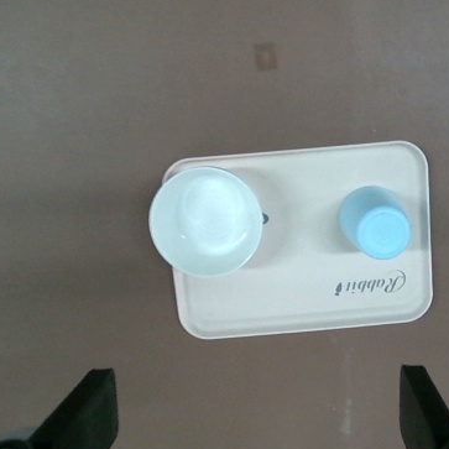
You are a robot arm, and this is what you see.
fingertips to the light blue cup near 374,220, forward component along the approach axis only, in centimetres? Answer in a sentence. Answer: To be level with the light blue cup near 374,220, the gripper must still advance 32.1 cm.
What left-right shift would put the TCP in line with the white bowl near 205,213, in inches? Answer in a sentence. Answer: To be in line with the white bowl near 205,213, the fingertips should slide 3.4 in to the left.
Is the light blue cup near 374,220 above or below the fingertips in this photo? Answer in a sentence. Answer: The light blue cup near 374,220 appears above the fingertips in the photo.
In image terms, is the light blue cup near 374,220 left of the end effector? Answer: No
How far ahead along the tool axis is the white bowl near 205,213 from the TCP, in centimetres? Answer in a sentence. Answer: Ignoring sideways offset, the white bowl near 205,213 is ahead of the fingertips along the gripper's axis by 38.0 cm.
